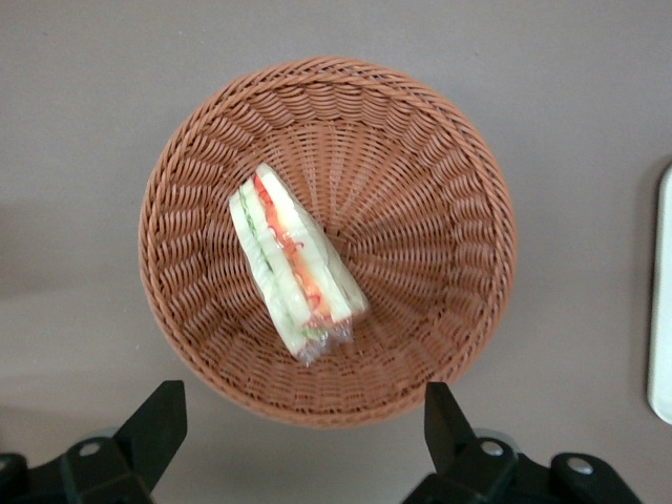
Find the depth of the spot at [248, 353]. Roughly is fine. 0.37m
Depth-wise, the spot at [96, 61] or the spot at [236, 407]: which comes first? the spot at [96, 61]
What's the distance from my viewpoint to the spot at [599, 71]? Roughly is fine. 0.33m
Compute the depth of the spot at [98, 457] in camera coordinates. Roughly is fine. 0.10m
